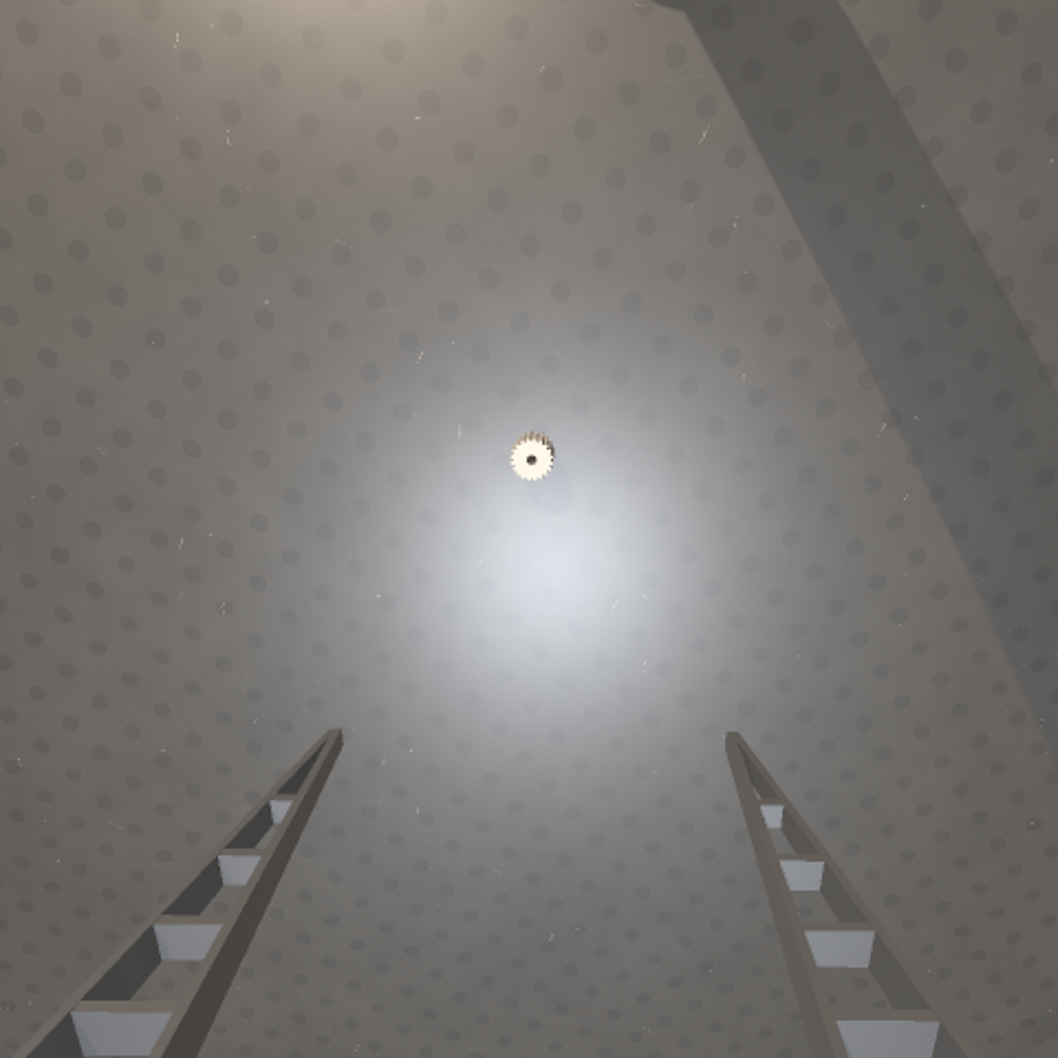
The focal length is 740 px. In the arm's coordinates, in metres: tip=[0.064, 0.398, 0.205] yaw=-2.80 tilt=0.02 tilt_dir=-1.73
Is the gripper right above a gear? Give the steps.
Gear: pixel (536, 461)
Spot straight below the gripper: (555, 470)
Error right in the image ≈ -0.009 m
Error up in the image ≈ 0.010 m
Image right, in the arm's axes = (cos(yaw), sin(yaw)) = (cos(-2.80), sin(-2.80)) = (-0.942, -0.335)
Image up, in the arm's axes = (-sin(yaw), cos(yaw)) = (0.335, -0.942)
Move = error right × image right + error up × image up = -0.009 × (-0.942, -0.335) + 0.010 × (0.335, -0.942) = (0.012, -0.006) m
Target = tip + move = (0.064, 0.398) + (0.012, -0.006) = (0.076, 0.392) m
Length of the move = √(0.012² + (-0.006)²) = 0.013 m
Lined up (within 0.02 m)? 0.013 < 0.02, so yes
